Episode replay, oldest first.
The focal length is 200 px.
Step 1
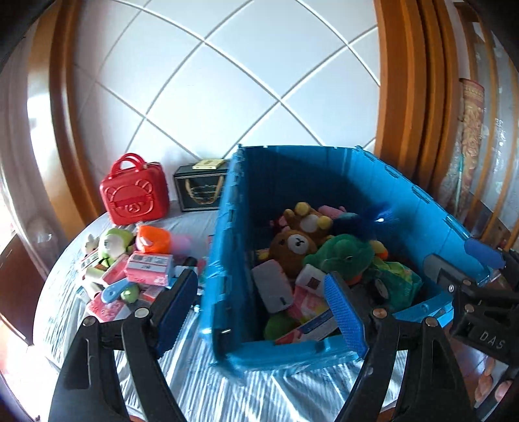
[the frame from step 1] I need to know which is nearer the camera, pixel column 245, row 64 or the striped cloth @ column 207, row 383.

Pretty sure it's the striped cloth @ column 207, row 383.

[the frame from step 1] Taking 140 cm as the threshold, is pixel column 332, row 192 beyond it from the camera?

No.

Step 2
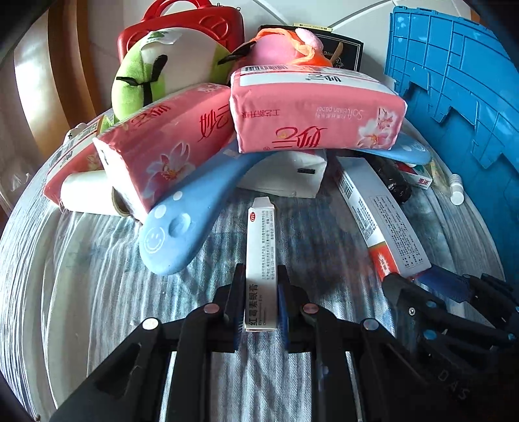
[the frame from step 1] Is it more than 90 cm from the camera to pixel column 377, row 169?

No.

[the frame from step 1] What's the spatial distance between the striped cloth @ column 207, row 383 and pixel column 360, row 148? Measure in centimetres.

About 75.3 cm.

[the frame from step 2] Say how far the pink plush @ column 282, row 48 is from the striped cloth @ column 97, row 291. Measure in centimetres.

Estimated: 26.7 cm.

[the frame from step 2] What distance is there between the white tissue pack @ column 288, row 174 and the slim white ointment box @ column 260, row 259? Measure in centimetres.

About 8.4 cm.

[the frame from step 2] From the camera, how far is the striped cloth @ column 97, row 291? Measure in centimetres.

I'd estimate 11.6 cm.

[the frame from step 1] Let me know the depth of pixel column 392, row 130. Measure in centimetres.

Its depth is about 64.4 cm.

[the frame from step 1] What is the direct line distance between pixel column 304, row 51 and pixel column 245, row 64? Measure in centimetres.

It's about 24.9 cm.

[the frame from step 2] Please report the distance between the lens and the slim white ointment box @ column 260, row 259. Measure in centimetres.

I'd say 10.6 cm.

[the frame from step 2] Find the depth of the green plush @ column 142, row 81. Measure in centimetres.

Roughly 11.2 cm.

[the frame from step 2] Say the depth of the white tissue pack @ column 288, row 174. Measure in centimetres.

The depth is 16.1 cm.

